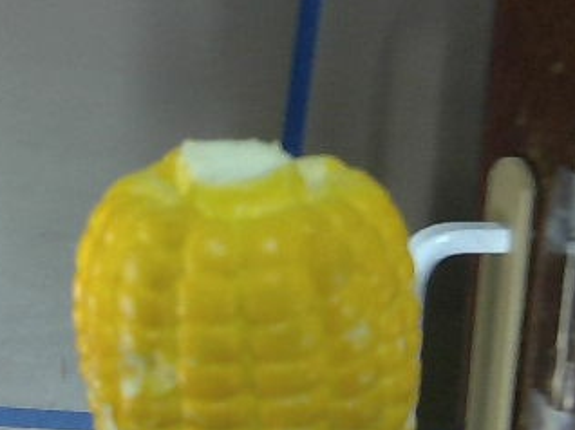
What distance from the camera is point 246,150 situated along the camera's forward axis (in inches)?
4.49

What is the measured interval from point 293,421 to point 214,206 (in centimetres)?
2.8

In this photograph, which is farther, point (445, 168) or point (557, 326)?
point (445, 168)

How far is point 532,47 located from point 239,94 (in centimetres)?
13.5

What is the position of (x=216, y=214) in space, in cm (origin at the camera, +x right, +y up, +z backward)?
(-0.9, 0.0, -10.5)

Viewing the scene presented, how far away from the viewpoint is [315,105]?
1.327 ft

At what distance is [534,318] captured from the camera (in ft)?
0.98

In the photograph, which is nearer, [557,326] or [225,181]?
[225,181]

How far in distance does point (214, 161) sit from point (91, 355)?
3.1 cm

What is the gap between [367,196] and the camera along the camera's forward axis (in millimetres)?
113

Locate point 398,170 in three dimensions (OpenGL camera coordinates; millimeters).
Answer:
(53, 22, -417)

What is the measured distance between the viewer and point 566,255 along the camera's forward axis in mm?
288

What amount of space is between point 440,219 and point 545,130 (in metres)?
0.12

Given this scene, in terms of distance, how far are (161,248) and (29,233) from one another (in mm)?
307

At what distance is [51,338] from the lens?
401mm

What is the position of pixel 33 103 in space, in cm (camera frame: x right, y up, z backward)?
(-11.9, 5.2, -38.1)

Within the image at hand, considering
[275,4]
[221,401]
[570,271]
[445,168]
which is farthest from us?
[445,168]

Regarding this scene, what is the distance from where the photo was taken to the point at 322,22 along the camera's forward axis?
1.307ft

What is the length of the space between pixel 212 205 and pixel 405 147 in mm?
318

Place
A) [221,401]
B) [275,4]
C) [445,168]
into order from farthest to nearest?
[445,168]
[275,4]
[221,401]

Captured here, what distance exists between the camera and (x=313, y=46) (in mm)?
400

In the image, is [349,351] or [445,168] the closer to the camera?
[349,351]

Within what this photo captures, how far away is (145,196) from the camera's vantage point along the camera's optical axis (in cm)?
10.8
